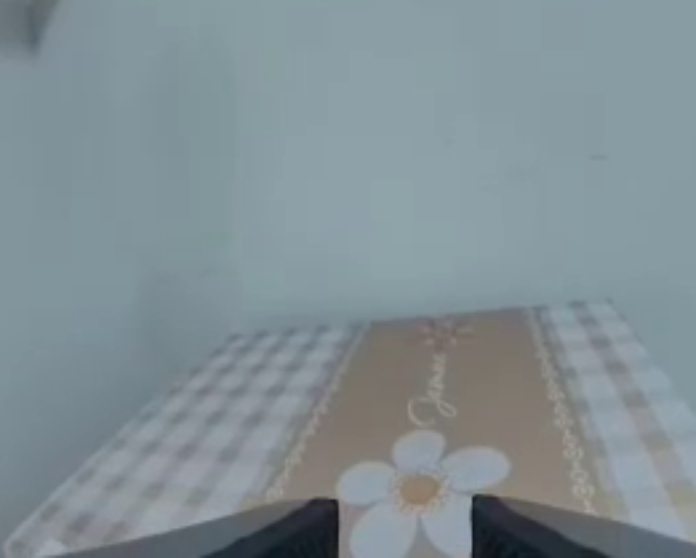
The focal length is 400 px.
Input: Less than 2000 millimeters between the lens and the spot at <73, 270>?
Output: Yes
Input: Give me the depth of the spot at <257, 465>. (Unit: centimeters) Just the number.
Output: 45.4
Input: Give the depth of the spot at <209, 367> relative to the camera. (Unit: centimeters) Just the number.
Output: 75.6
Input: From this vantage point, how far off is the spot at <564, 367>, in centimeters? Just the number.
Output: 48.7
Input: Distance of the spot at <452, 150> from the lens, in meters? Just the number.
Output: 0.730
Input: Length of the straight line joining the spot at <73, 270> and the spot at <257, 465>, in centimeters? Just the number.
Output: 87.4
